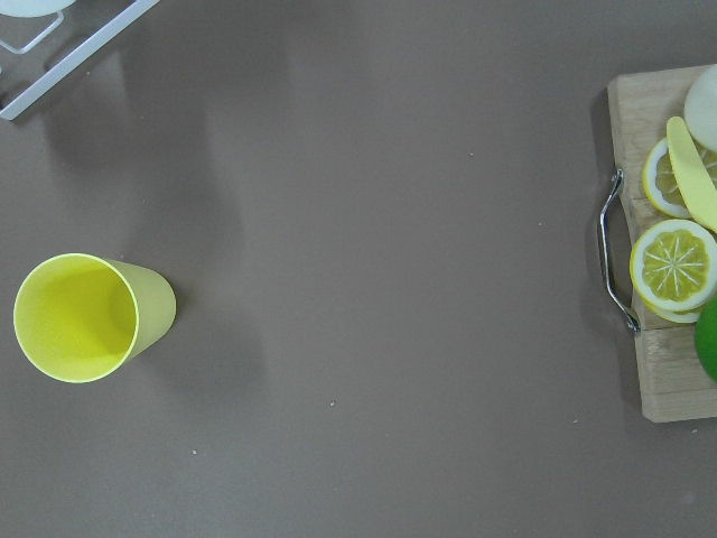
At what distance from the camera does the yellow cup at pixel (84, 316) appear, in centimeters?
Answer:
36.0
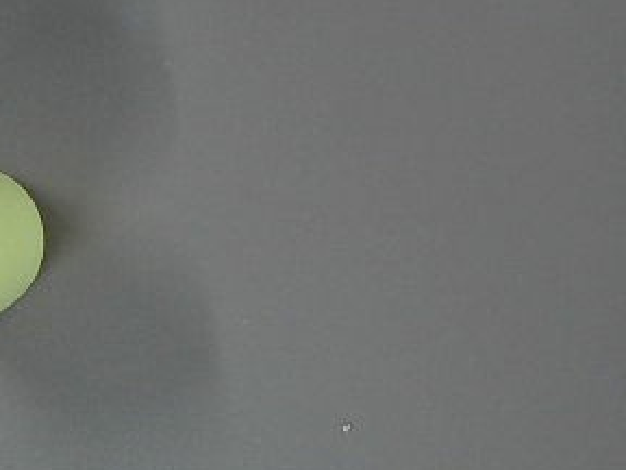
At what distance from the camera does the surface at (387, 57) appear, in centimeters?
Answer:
37.6
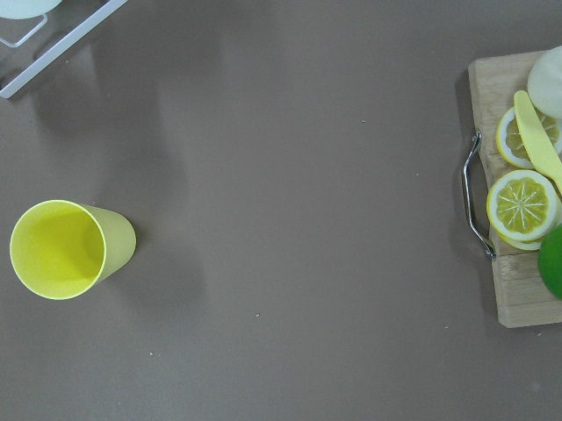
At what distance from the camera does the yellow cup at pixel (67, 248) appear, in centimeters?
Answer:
36.7
